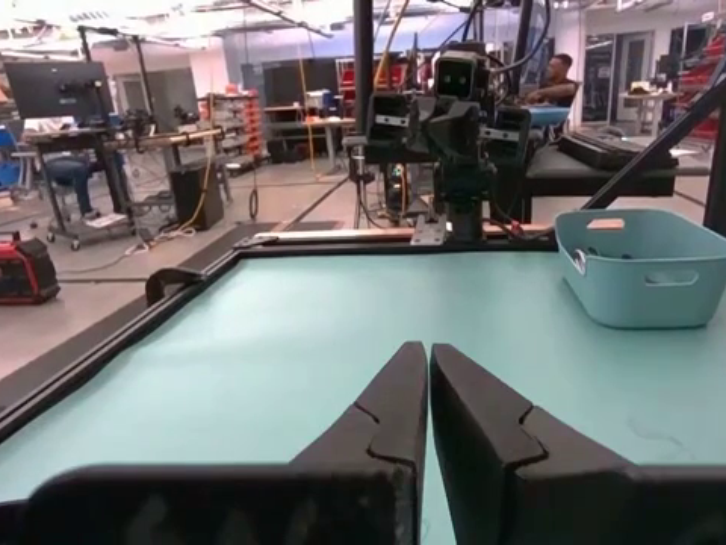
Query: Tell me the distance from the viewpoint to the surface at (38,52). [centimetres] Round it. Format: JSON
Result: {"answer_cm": 508}
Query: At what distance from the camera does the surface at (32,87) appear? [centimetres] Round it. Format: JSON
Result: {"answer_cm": 408}
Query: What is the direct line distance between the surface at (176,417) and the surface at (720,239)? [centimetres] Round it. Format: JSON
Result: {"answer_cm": 58}
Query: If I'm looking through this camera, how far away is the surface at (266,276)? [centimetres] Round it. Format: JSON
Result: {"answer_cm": 76}
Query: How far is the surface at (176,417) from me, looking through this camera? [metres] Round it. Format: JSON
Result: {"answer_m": 0.43}
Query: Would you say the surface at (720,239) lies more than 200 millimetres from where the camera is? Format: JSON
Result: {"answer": true}
